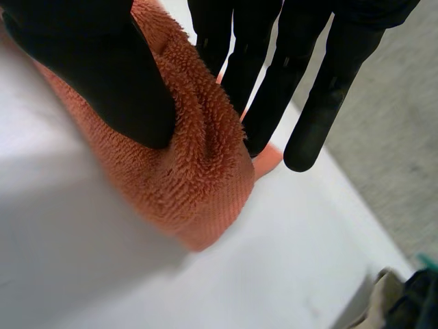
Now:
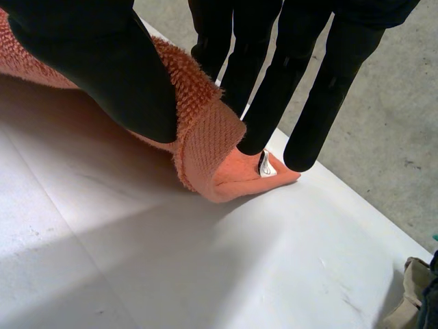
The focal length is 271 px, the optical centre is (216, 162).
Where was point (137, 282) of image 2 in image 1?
[65, 250]
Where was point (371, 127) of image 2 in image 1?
[388, 122]
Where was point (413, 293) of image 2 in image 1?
[380, 308]
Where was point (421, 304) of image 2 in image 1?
[384, 324]
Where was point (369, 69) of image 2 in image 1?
[406, 57]
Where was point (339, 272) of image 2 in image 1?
[309, 270]
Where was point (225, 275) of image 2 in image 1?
[179, 257]
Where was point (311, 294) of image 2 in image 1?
[271, 290]
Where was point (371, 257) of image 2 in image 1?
[347, 258]
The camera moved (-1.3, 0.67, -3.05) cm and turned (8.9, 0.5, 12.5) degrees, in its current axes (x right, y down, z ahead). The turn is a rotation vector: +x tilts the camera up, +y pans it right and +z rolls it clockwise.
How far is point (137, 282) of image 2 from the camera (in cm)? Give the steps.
Same point in image 1: (65, 250)
Lens distortion: small
Without the rotation = (65, 250) rotated by (-8.9, -0.5, -12.5) degrees = (79, 334)
Parallax in x = 79 − 137 = -58 px
Pixels from centre = 79 − 216 = -137 px
Depth = (focal length × move right − pixels from centre × move ahead) ÷ parallax = (271 × (-1.3) − (-137) × (-3.05)) ÷ (-58) = (-352.3 − 417.85) ÷ (-58) = -770.15 ÷ (-58) = 13.3 cm
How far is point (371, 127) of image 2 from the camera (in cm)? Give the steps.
Same point in image 1: (388, 122)
Lens distortion: small
Without the rotation = (388, 122) rotated by (-8.9, -0.5, -12.5) degrees = (373, 129)
Parallax in x = 373 − 371 = 2 px, too small to triangulate
Estimated depth ≈ 53.8 cm
